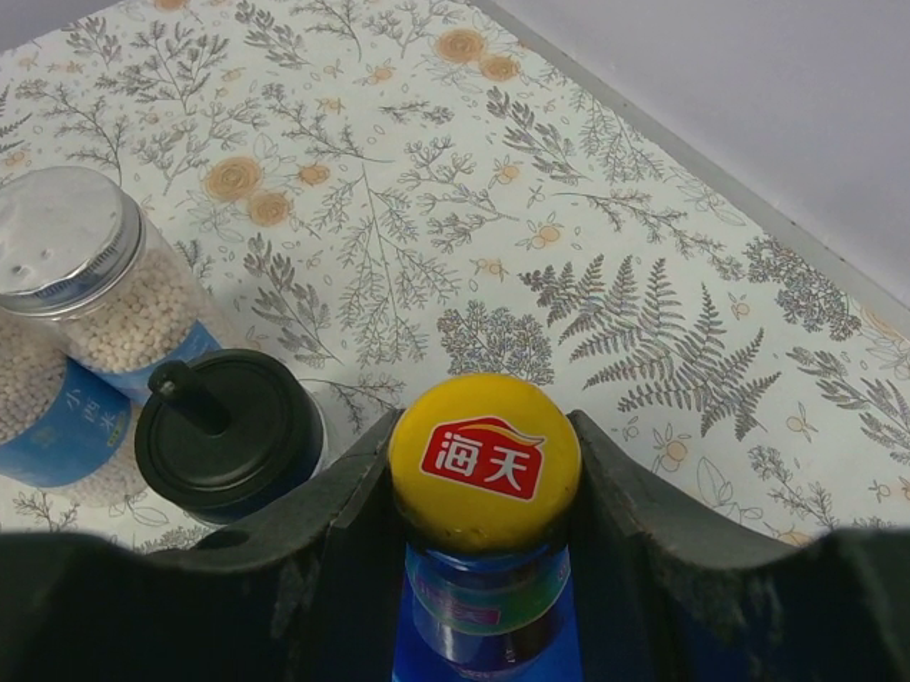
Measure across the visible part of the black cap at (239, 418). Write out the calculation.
Physical size ~ 6.1 cm
Endpoints: (144, 477), (298, 383)
Size in pixels = sqrt((298 - 144)**2 + (477 - 383)**2) = 180 px
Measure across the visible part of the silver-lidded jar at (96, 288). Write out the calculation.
Physical size ~ 5.1 cm
Endpoints: (54, 331), (157, 229)
Size in pixels = sqrt((157 - 54)**2 + (331 - 229)**2) = 145 px
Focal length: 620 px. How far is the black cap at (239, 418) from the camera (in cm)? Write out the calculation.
Distance = focal length * physical size / size in pixels = 620 * 6.1 / 180 = 21.0 cm
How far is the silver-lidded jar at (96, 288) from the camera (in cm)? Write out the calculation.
Distance = focal length * physical size / size in pixels = 620 * 5.1 / 145 = 21.8 cm
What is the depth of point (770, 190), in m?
0.403
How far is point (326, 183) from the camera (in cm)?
41.6
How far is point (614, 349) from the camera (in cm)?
35.3
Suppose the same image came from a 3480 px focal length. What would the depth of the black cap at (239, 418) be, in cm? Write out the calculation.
Distance = focal length * physical size / size in pixels = 3480 * 6.1 / 180 = 117.9 cm
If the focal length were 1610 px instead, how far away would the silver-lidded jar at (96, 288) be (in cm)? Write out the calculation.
Distance = focal length * physical size / size in pixels = 1610 * 5.1 / 145 = 56.6 cm
